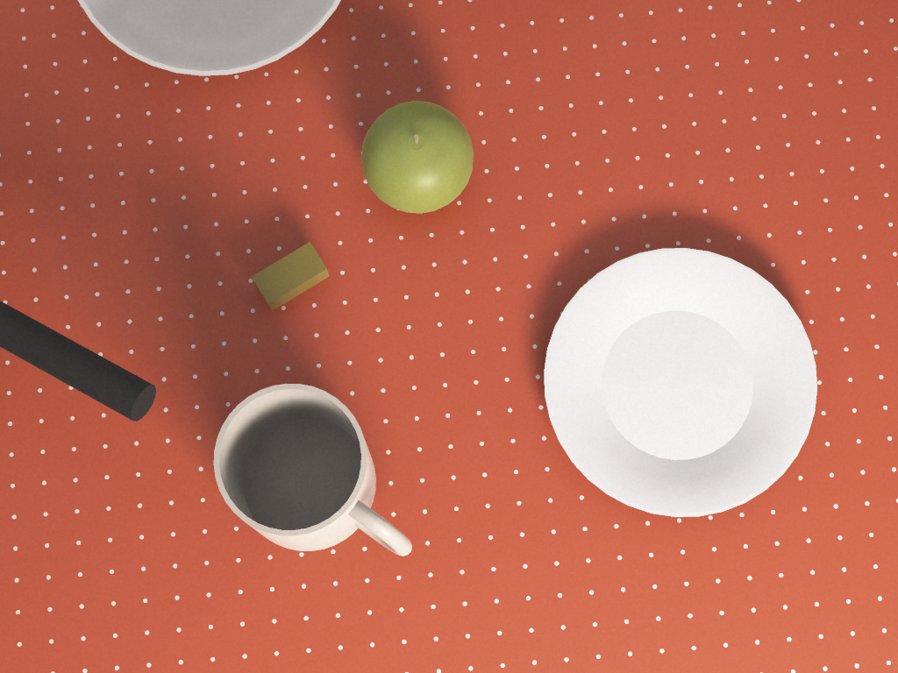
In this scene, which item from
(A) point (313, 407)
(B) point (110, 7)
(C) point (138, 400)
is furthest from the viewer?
(B) point (110, 7)

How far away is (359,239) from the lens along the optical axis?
1.07 meters

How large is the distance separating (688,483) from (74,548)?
36.3 centimetres

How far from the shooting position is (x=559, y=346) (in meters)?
1.04

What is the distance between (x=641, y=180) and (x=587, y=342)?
0.11 m

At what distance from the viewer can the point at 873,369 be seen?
3.455ft

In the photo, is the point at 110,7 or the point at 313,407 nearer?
the point at 313,407

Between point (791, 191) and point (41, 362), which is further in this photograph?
point (791, 191)

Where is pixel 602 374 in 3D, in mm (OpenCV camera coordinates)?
(91, 23, 1049)

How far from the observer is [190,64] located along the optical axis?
3.476ft

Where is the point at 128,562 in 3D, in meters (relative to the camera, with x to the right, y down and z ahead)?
(-0.189, 0.133, 1.032)

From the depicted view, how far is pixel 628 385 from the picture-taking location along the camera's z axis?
1048mm

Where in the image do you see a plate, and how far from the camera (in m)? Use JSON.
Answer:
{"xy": [680, 382], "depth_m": 1.048}

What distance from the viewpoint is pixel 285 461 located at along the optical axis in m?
1.04

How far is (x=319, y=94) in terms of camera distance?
3.568 feet

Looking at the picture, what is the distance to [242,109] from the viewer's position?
1.09 m

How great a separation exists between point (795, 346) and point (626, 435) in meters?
0.11

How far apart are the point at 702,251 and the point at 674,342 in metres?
0.06
